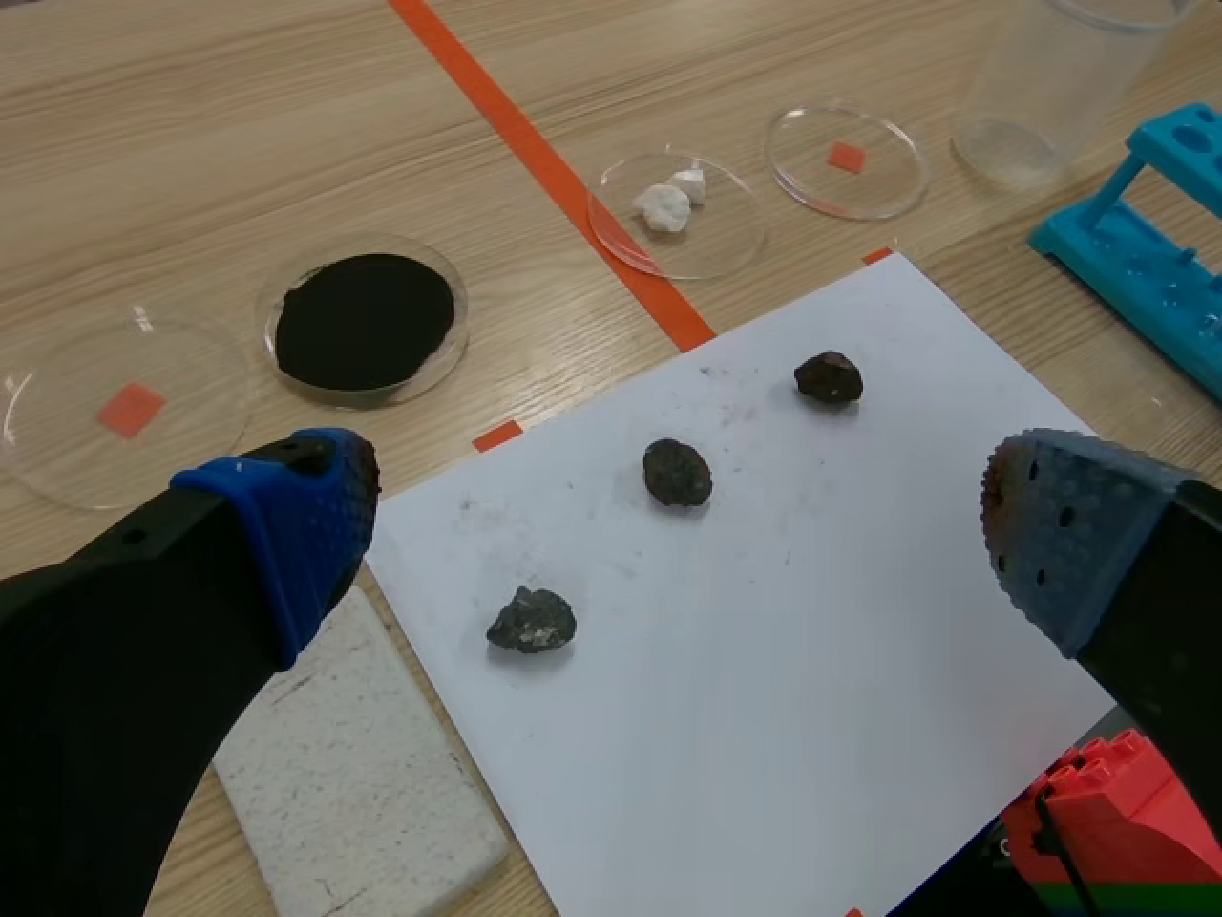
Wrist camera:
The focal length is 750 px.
How wide does the smaller dark stone @ column 537, row 621 measure?
Answer:
Approx. 0.026 metres.
How wide is the small brown mineral @ column 676, row 472, so I know how far to open the claw?
Answer:
Approx. 0.025 metres.
What's the depth of the small brown mineral @ column 676, row 472 in this frame?
Answer:
Approx. 0.284 metres.
